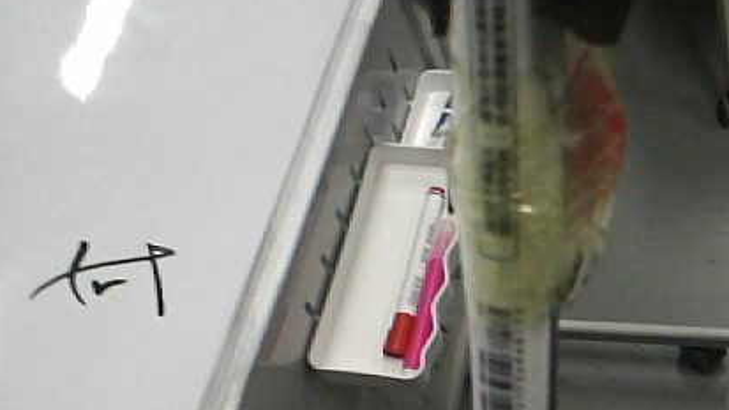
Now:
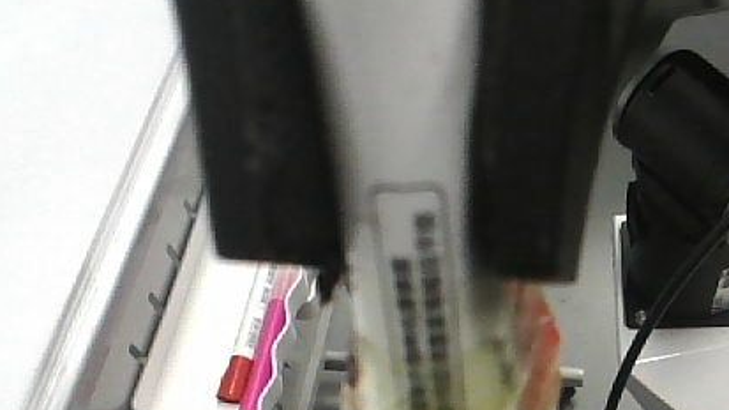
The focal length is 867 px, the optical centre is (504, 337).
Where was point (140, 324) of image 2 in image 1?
[314, 284]
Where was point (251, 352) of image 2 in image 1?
[413, 309]
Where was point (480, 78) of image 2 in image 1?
moved
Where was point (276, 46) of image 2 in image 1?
moved
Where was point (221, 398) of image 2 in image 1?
[387, 352]
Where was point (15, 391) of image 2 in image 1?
[212, 340]
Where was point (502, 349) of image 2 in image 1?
moved
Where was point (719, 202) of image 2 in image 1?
out of view
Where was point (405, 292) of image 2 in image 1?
moved
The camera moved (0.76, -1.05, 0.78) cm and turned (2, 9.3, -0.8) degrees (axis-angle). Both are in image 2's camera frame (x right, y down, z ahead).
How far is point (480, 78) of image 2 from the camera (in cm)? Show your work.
In image 1: it moved, so can't triangulate
Depth by eye ≈ 6.3 cm
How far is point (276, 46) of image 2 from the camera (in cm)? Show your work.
In image 1: it moved, so can't triangulate
Depth by eye ≈ 6.3 cm
